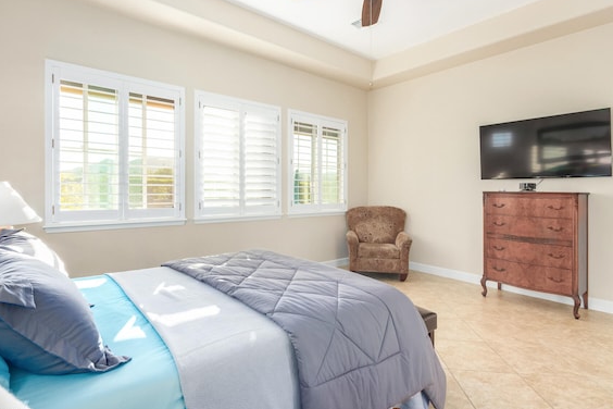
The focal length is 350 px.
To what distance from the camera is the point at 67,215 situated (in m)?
2.98

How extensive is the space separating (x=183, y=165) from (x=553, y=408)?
3514mm

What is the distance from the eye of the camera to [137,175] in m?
3.34

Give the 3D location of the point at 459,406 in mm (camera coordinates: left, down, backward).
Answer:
(-845, 1119, -1965)

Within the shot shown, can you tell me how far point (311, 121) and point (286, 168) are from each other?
0.83 m

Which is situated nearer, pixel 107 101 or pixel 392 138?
pixel 107 101

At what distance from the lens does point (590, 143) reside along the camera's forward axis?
351 cm

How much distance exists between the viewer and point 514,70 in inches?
163

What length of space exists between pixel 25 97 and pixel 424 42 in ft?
14.4

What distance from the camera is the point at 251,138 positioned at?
425cm

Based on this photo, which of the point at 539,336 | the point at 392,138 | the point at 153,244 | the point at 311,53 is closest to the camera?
the point at 539,336

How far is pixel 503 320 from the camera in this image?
10.7 ft

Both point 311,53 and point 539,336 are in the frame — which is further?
point 311,53

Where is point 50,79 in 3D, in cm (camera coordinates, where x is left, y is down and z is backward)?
(220, -107, -288)

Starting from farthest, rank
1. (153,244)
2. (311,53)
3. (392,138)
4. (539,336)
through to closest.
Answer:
(392,138) → (311,53) → (153,244) → (539,336)

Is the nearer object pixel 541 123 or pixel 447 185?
pixel 541 123

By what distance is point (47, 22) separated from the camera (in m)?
2.87

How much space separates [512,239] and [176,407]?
3.71 meters

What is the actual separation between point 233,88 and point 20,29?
199cm

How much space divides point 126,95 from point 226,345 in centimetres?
296

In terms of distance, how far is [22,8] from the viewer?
2.76 metres

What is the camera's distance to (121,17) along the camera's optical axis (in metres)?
3.26

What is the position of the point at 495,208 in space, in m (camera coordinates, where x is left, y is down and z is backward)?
(-2.05, 0.04, -3.88)
